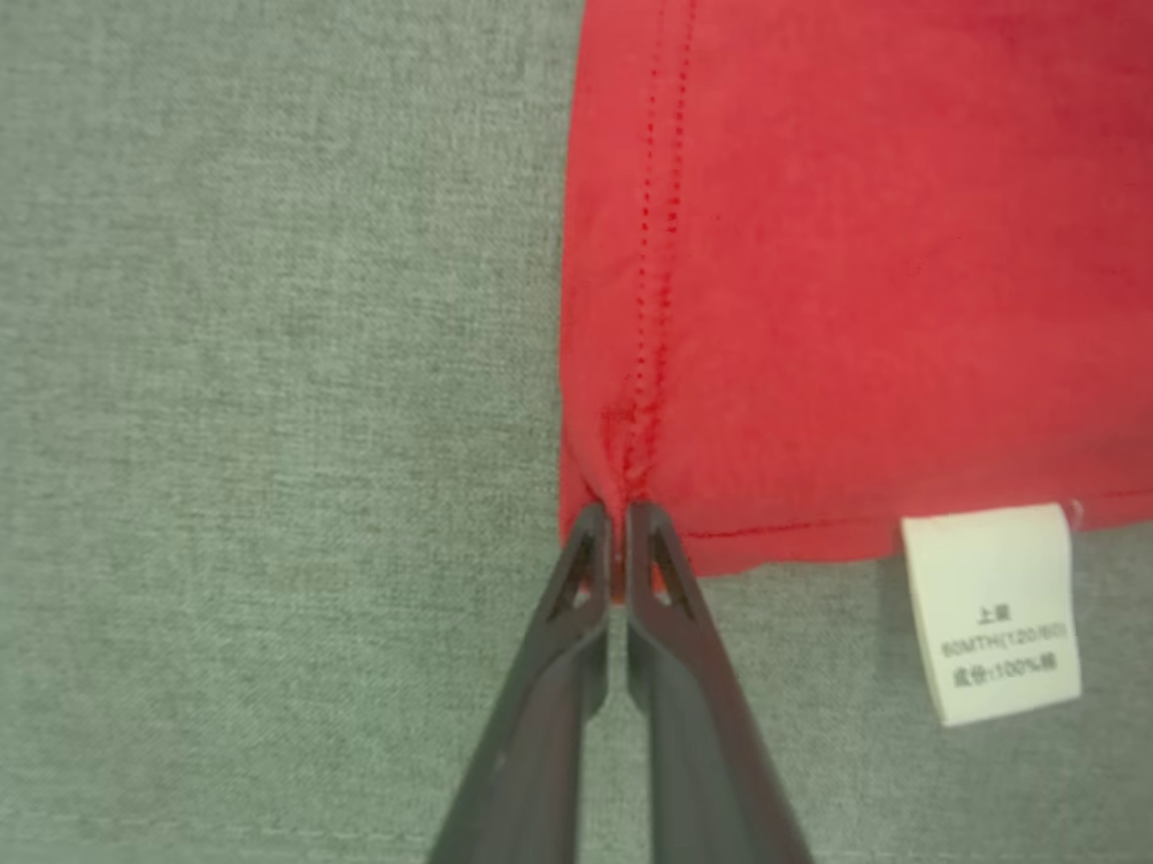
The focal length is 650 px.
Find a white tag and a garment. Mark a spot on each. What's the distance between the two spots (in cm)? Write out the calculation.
White tag: at (989, 558), depth ~ 10.0 cm
Garment: at (1013, 253), depth ~ 10.9 cm
Offset across the image ~ 5.2 cm
Depth offset = 10.9 - 10.0 = 0.9 cm
Total distance = sqrt(offset across the image**2 + depth offset**2) = sqrt(5.2**2 + 0.9**2) = 5.3 cm
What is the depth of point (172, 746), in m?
0.11
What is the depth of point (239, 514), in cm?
10.5
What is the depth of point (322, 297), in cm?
10.5
